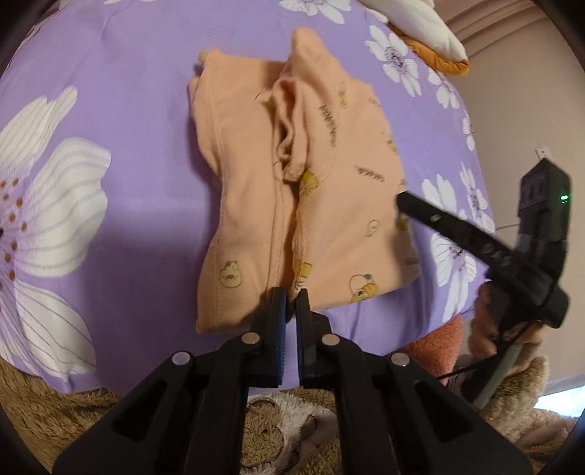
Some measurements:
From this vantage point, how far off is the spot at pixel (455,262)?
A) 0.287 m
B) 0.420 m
A) 0.287 m
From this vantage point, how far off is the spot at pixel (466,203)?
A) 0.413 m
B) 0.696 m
A) 0.413 m
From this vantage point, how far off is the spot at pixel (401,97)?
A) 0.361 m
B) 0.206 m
A) 0.361 m
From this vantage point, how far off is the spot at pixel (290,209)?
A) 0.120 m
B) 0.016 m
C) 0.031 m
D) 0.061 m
A) 0.120 m
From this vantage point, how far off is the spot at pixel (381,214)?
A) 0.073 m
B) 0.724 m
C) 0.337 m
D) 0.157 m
D) 0.157 m
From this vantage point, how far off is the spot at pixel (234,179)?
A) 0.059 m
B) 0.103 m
B) 0.103 m
